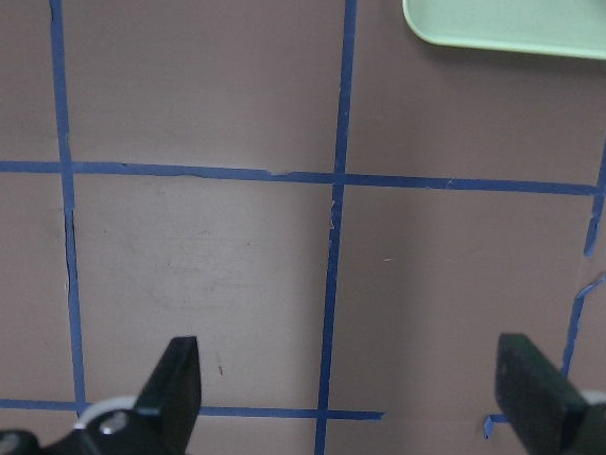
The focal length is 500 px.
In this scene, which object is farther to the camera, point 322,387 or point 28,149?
point 322,387

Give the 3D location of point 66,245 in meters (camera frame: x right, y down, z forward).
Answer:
(-0.213, 0.016, 0.449)

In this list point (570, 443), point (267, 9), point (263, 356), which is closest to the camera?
point (570, 443)

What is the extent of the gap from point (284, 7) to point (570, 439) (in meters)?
0.383

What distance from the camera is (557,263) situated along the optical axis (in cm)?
45.9

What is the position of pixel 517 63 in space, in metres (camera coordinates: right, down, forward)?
(0.181, -0.139, 0.417)

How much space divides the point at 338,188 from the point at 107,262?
21.9cm

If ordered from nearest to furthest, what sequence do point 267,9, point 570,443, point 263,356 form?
point 570,443 → point 267,9 → point 263,356

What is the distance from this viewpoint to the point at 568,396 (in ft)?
0.353

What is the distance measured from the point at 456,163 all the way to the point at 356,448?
30.0 centimetres

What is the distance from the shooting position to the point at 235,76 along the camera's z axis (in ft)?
1.368

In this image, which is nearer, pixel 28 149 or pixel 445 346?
pixel 28 149

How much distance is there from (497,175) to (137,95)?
0.319 metres

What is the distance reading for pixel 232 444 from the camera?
50.0 centimetres

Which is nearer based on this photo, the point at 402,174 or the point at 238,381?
the point at 402,174

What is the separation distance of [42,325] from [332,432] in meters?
0.298

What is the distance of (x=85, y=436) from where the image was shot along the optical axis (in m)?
0.096

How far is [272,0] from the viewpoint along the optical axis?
403 millimetres

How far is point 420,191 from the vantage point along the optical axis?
0.442m

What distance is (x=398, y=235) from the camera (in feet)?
1.480

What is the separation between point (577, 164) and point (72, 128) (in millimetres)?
442

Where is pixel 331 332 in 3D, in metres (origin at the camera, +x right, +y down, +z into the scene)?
(0.027, 0.100, 0.472)

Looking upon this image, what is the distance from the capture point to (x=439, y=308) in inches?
18.44
